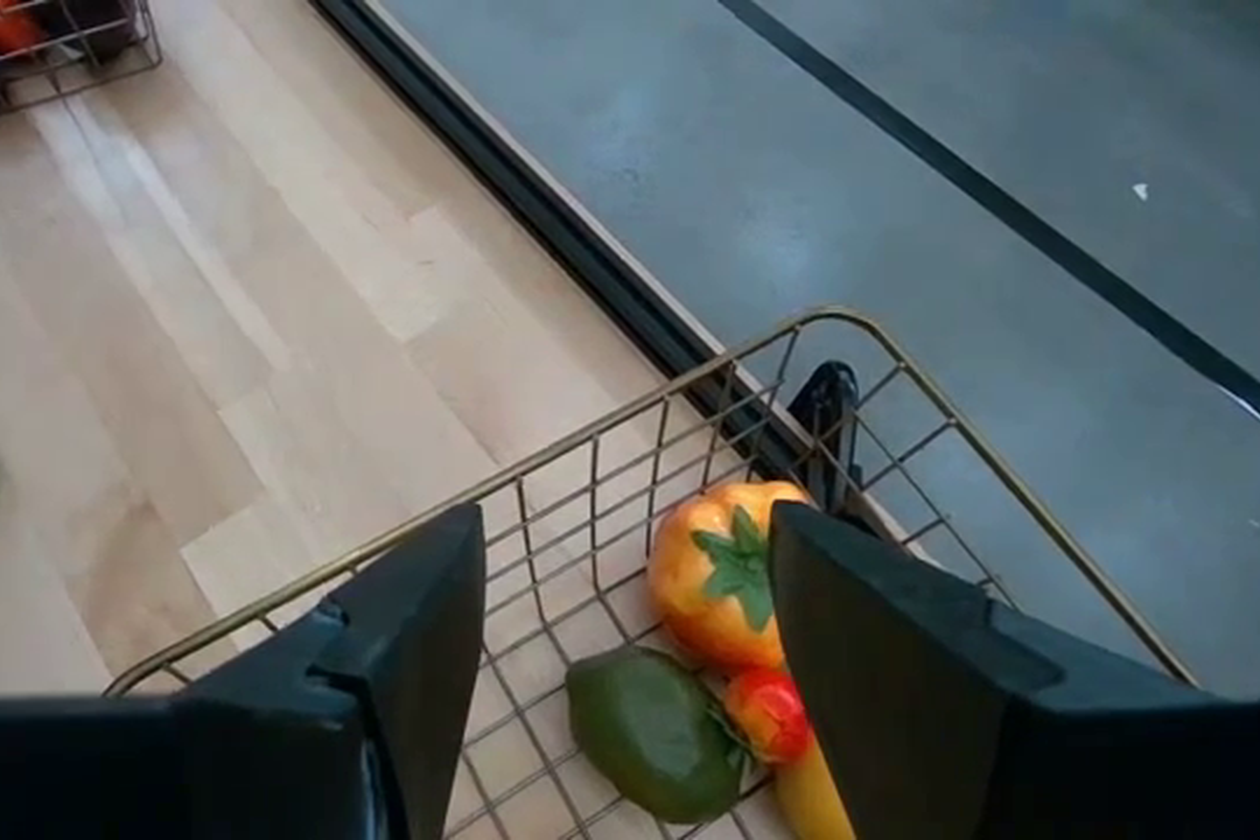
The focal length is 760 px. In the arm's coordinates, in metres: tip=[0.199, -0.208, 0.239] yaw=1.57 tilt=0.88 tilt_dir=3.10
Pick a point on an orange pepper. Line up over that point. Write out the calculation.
Orange pepper: at (733, 572)
Where the gripper would land: (548, 752)
Offset right in the picture ≈ 0.068 m
Offset up in the picture ≈ 0.058 m
Picture right, in the arm's axes = (cos(yaw), sin(yaw)) = (cos(1.57), sin(1.57)) = (0.001, 1.000)
Picture up, in the arm's axes = (-sin(yaw), cos(yaw)) = (-1.000, 0.001)
Move = offset right × picture right + offset up × picture up = 0.068 × (0.001, 1.000) + 0.058 × (-1.000, 0.001) = (-0.058, 0.068) m
Target = tip + move = (0.199, -0.208) + (-0.058, 0.068) = (0.141, -0.140) m
Length of the move = √((-0.058)² + 0.068²) = 0.089 m
Lined up before moving (within 0.02 m)? 0.089 ≥ 0.02, so no
